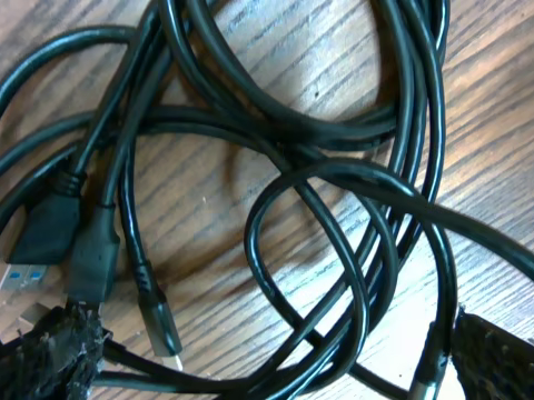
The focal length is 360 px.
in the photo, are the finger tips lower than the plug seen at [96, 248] Yes.
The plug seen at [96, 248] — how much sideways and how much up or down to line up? The offset is 0.061 m to the left and 0.006 m up.
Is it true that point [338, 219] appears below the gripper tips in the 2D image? No.
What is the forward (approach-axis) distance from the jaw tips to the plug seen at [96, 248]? 0.029 m forward.
